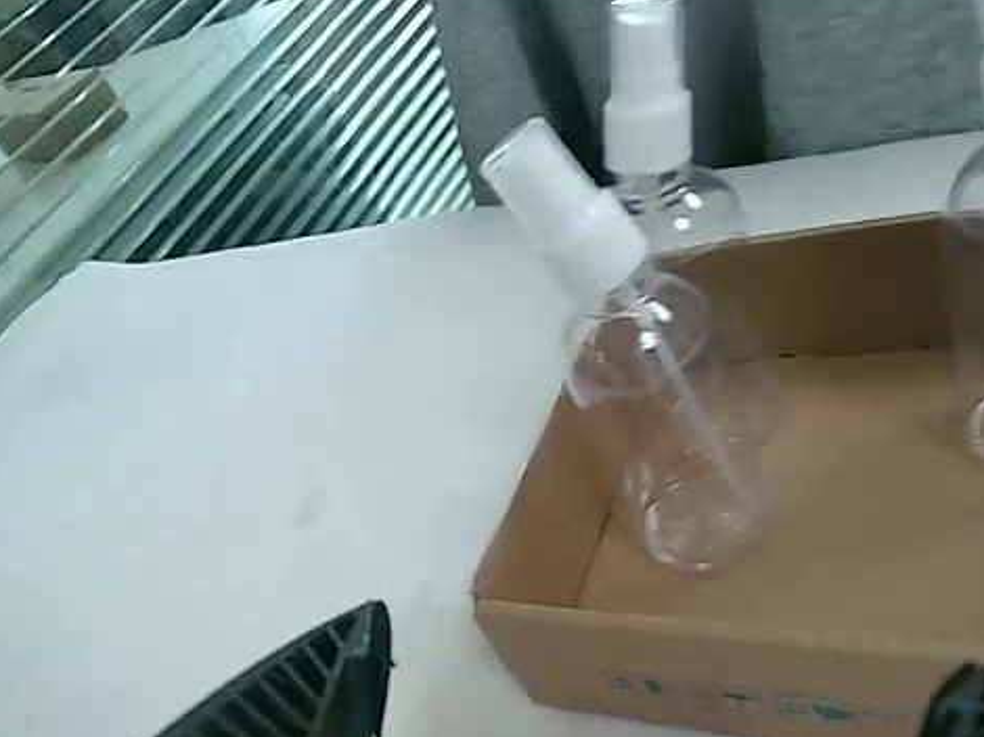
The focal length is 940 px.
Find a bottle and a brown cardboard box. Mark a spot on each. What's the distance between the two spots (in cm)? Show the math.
Bottle: at (658, 386), depth: about 24.7 cm
Brown cardboard box: at (909, 562), depth: about 27.3 cm
Gap across the image: about 9.2 cm
Depth gap = 27.3 - 24.7 = 2.6 cm
Total distance = sqrt(gap across the image^2 + depth gap^2) = sqrt(9.2^2 + 2.6^2) = 9.6 cm
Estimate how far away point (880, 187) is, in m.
0.390
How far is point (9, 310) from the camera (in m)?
0.742
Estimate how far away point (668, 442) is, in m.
0.265
